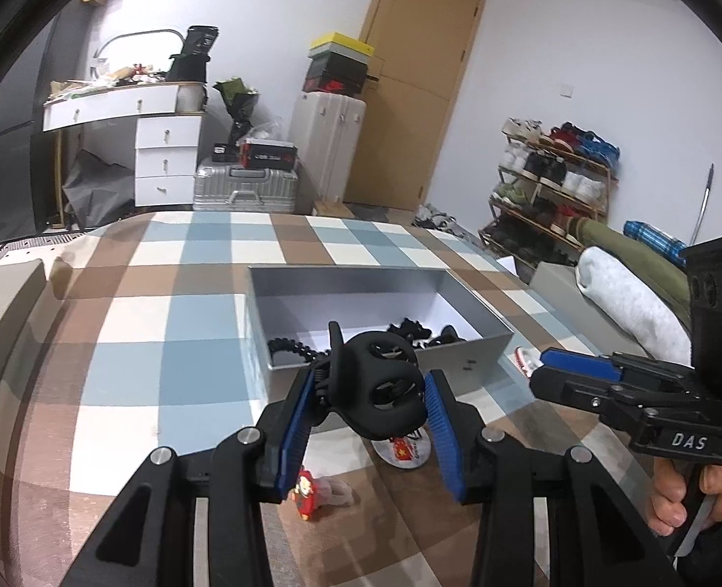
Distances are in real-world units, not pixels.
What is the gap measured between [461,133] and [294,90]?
128.5 centimetres

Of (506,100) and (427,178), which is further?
(427,178)

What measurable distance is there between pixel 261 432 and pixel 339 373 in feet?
0.13

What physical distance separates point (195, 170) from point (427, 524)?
5.302 ft

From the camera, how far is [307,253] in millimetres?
388

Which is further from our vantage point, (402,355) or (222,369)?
(222,369)

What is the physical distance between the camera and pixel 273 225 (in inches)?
17.39

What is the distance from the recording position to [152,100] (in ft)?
3.10

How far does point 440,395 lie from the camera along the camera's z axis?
0.10m

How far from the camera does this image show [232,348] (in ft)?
0.72

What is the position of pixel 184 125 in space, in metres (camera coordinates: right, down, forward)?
(-0.844, -0.800, 1.108)

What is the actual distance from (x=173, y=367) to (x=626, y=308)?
0.53 metres

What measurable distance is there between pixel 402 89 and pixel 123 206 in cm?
195.0

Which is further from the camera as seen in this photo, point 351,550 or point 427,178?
point 427,178

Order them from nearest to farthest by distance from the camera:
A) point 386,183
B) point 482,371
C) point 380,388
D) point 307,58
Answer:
point 380,388 < point 482,371 < point 307,58 < point 386,183

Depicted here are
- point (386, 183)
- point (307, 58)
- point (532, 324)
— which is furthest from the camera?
point (386, 183)

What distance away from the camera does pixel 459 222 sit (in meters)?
2.14

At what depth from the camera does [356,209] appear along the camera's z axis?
2.15m

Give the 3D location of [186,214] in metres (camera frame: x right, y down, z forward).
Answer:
(-0.277, -0.127, 0.414)

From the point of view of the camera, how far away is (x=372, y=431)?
0.11m

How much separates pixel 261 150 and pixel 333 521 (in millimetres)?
1344

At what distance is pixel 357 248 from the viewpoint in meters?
0.44

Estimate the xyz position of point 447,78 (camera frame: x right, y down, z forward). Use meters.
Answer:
(0.665, -1.700, 1.897)
